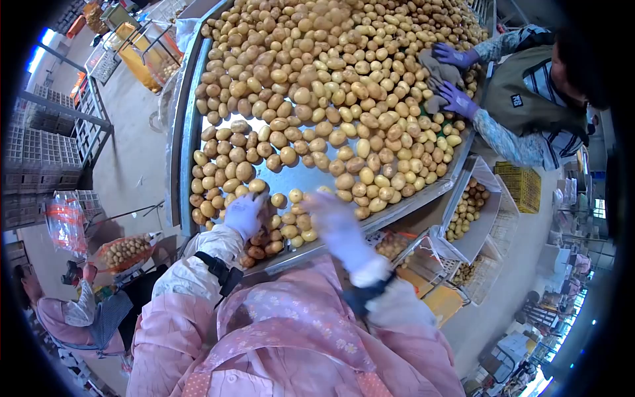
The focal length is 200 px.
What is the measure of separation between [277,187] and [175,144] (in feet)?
1.080

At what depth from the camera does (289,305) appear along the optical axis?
0.337 metres

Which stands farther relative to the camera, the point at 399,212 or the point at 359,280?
the point at 399,212

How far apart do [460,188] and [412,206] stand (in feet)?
1.244

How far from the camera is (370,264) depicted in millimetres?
370

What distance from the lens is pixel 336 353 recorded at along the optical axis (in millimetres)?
214

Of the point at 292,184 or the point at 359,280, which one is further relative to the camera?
the point at 292,184

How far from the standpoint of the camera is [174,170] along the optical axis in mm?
472

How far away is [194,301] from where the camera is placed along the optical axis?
268mm

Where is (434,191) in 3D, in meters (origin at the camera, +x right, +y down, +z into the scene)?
(0.345, -0.011, 0.498)

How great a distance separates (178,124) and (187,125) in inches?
1.06

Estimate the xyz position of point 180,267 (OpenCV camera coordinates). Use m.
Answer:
(-0.235, 0.131, 0.294)

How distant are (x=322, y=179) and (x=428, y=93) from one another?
17.07 inches

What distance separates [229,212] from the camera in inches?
17.87

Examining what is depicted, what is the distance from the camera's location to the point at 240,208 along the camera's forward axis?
44.8 cm

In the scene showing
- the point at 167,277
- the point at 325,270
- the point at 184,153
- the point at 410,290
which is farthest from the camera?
the point at 325,270

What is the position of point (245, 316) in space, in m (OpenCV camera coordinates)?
(-0.140, 0.258, 0.362)

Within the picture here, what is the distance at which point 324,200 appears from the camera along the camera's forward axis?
434 millimetres

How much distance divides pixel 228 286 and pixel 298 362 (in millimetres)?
229

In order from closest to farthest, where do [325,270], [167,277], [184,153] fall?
[167,277] < [184,153] < [325,270]

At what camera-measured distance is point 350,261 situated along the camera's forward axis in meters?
0.390

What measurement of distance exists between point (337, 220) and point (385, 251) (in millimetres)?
654

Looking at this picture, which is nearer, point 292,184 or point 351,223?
point 351,223
